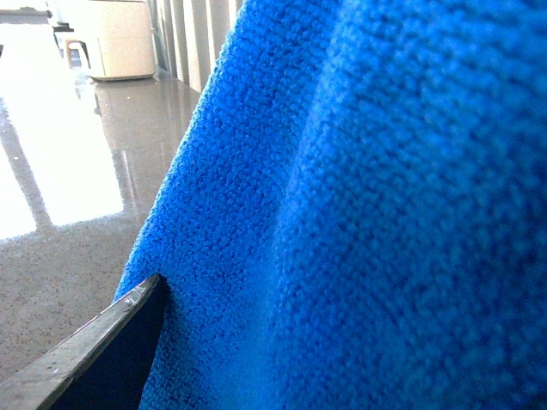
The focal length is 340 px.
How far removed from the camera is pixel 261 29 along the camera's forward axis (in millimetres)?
74

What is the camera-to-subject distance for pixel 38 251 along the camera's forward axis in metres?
0.51

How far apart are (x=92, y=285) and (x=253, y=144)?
457 mm

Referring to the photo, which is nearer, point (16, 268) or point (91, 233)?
point (16, 268)

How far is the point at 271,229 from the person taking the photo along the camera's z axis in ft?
0.25

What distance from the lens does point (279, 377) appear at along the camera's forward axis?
0.07 metres

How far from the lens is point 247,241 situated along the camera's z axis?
82 millimetres

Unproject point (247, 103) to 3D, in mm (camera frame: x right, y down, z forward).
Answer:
(-6, -23, 78)

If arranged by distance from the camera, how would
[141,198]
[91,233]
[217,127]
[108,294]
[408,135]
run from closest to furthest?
1. [408,135]
2. [217,127]
3. [108,294]
4. [91,233]
5. [141,198]

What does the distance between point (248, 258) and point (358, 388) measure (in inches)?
1.40

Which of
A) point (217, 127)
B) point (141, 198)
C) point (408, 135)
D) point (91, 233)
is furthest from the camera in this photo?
point (141, 198)

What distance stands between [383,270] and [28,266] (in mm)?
561

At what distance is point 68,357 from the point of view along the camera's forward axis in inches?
2.57

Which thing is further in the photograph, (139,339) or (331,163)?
(139,339)

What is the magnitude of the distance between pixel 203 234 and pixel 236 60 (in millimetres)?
42

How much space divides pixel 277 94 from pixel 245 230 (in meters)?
0.03

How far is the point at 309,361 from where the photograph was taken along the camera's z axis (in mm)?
66

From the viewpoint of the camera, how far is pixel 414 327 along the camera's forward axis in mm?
58

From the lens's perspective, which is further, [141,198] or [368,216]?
[141,198]

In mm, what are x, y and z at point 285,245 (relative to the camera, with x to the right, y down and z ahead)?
(3, 8, 70)

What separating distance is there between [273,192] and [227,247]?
0.02 meters

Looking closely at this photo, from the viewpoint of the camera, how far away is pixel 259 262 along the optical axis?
79 millimetres

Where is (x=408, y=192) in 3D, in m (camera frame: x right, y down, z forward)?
(0.023, -0.002, 0.057)
